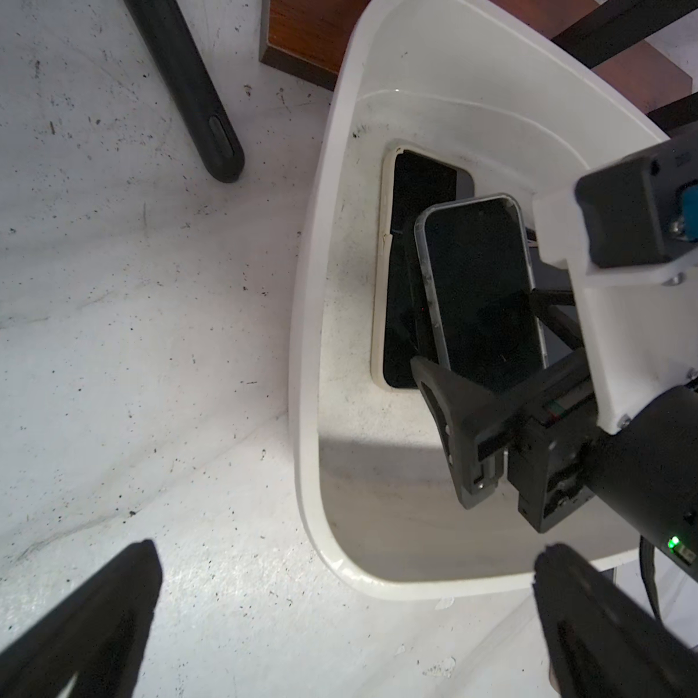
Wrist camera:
fingertips to the black slotted scoop: 23.2 cm
